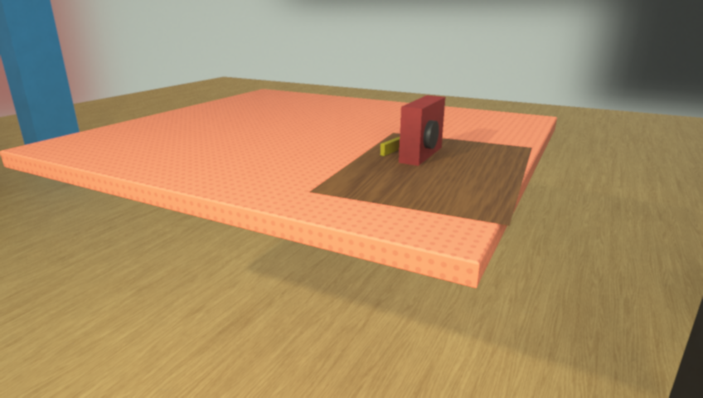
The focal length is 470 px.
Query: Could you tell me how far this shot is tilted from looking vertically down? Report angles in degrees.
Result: 68°
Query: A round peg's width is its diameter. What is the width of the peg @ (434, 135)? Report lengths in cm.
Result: 4.3 cm
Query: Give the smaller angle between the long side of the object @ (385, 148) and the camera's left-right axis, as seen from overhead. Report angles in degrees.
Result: 52°
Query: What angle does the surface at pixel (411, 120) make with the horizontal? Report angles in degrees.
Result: 90°
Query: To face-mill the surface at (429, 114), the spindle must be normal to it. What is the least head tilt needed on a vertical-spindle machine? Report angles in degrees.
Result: 90°
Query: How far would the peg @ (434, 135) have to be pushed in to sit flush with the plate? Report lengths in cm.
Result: 1.0 cm
